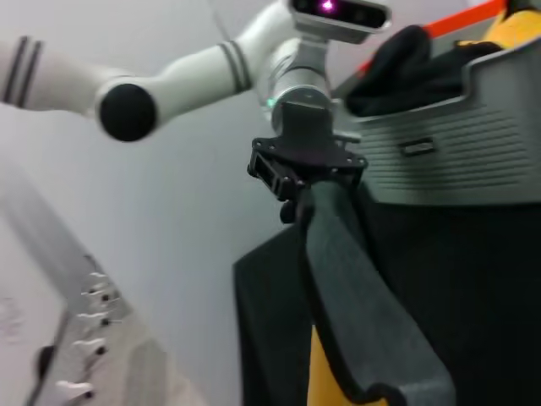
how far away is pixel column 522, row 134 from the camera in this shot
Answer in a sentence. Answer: It's 55.7 centimeters away.
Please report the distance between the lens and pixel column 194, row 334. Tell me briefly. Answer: About 93.3 centimeters from the camera.
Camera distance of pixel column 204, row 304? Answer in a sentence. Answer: It's 92.1 centimeters away.
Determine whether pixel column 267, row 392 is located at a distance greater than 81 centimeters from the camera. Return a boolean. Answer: False
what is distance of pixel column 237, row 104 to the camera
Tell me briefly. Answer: Approximately 83.9 centimeters.
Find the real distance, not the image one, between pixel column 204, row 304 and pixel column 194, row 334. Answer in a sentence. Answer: That's roughly 6.2 centimeters.
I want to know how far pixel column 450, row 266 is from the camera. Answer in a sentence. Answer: Its depth is about 58.4 centimeters.
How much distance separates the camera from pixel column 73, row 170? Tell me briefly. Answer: 82.0 centimeters or so.
